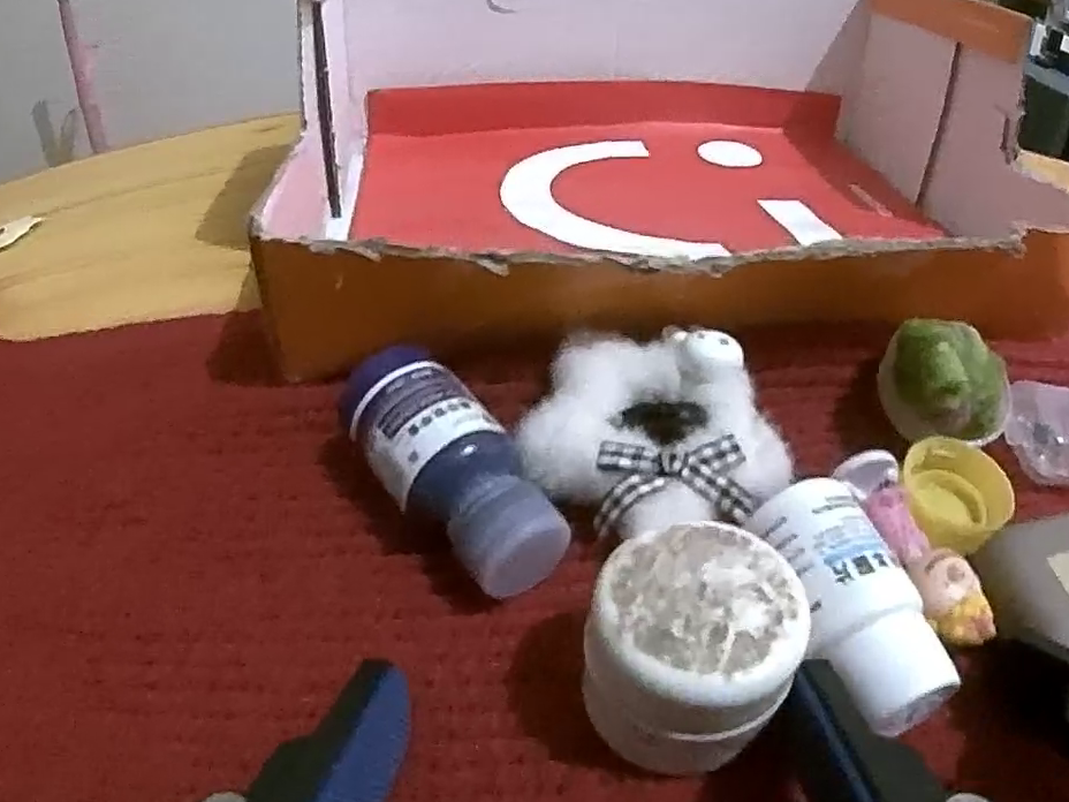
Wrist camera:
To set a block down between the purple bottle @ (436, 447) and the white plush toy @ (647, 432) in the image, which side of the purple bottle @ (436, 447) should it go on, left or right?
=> Right.
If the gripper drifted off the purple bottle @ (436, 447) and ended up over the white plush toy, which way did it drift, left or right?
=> Right.
